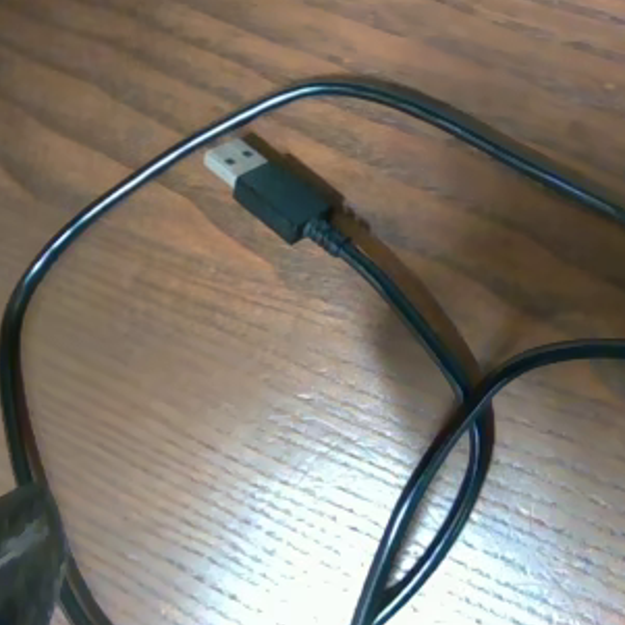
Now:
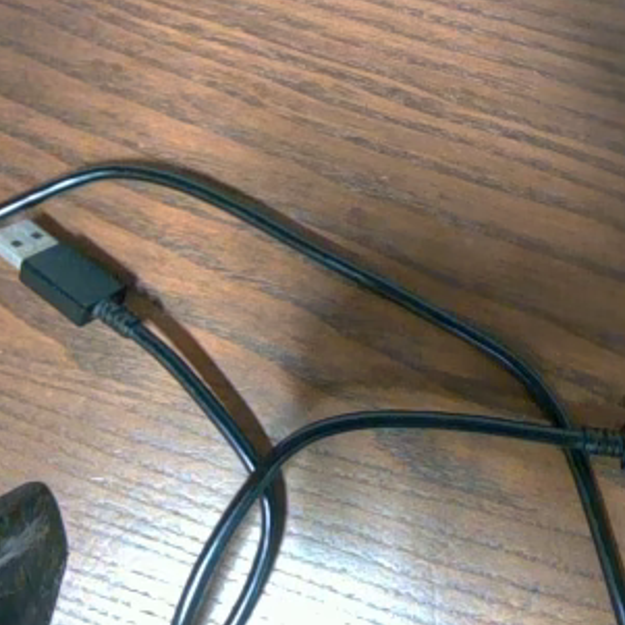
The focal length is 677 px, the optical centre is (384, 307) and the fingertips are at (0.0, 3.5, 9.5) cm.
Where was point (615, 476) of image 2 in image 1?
out of view
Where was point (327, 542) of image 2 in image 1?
[536, 475]
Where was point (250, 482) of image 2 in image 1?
[460, 411]
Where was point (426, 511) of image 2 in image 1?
out of view
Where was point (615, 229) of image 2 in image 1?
out of view
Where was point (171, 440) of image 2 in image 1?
[377, 362]
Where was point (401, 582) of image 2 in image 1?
[617, 522]
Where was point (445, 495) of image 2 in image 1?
out of view
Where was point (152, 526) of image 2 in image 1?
[357, 445]
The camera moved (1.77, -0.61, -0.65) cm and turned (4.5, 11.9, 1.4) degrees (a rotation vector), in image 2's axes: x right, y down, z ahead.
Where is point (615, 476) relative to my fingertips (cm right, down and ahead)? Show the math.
In image 1: out of view, so can't triangulate
Estimated depth: about 16.0 cm
Right of the camera = (x - centre x) * depth / focal length = (615 - 384) * 16.0 / 677 = 5.5 cm
Down from the camera = (y - centre y) * depth / focal length = (476 - 307) * 16.0 / 677 = 4.0 cm
Offset = (right, down, depth) - fingertips = (5.5, 4.0, 16.0) - (0.0, 3.5, 9.5) = (5.5, 0.5, 6.5) cm
Between the fingers? no
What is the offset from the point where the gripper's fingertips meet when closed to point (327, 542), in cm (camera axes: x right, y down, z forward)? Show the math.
In image 1: (536, 475)
Lens distortion: small
Corrected for the turn = (536, 475) rotated by (-4.5, -11.9, -1.4) degrees = (399, 526)
Shift in x = 399 - 327 = 72 px
Pixels from centre = 399 - 384 = 15 px
Depth = (focal length * move right - pixels from centre * move ahead) / shift = (677 * 1.77 - 15 * (-0.65)) / 72 = (1198.29 - (-9.75)) / 72 = 1208.04 / 72 = 16.8 cm
Right of the camera = (x - centre x) * depth / focal length = (327 - 384) * 16.8 / 677 = -1.4 cm
Down from the camera = (y - centre y) * depth / focal length = (542 - 307) * 16.8 / 677 = 5.8 cm
Offset = (right, down, depth) - fingertips = (-1.4, 5.8, 16.8) - (0.0, 3.5, 9.5) = (-1.4, 2.3, 7.3) cm
Between the fingers? no
